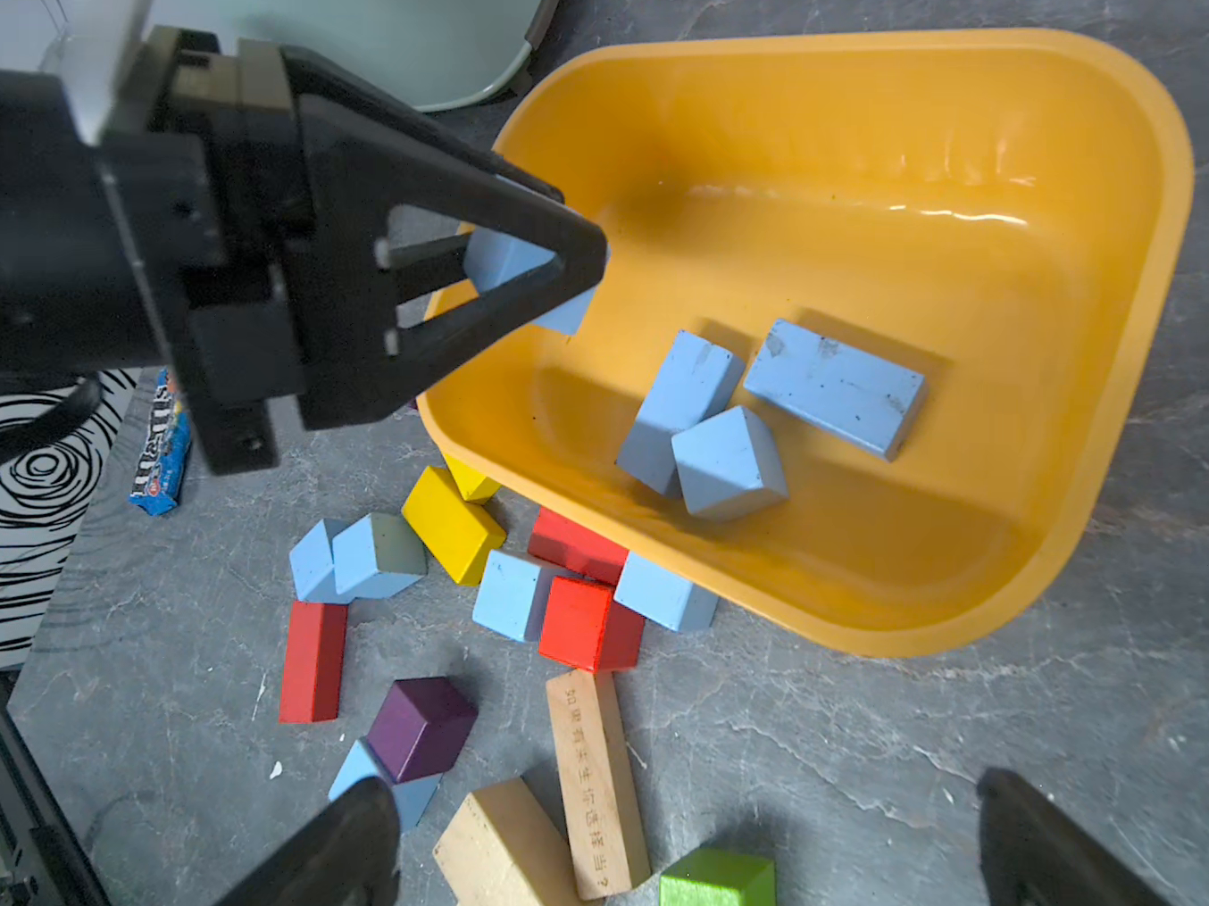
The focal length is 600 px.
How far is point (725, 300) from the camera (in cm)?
26.0
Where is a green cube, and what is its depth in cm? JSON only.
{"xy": [718, 889], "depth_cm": 18.5}
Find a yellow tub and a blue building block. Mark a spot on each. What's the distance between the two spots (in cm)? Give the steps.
Yellow tub: at (932, 193), depth ≈ 22.1 cm
Blue building block: at (813, 376), depth ≈ 21.9 cm
Gap across the image ≈ 7.7 cm
Depth gap = 22.1 − 21.9 = 0.2 cm
Distance = √(gap across the image² + depth gap²) = √(7.7² + 0.2²) = 7.7 cm
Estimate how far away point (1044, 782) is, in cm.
17.8
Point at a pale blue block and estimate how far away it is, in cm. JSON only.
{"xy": [724, 453], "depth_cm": 21.3}
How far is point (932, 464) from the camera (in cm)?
20.8
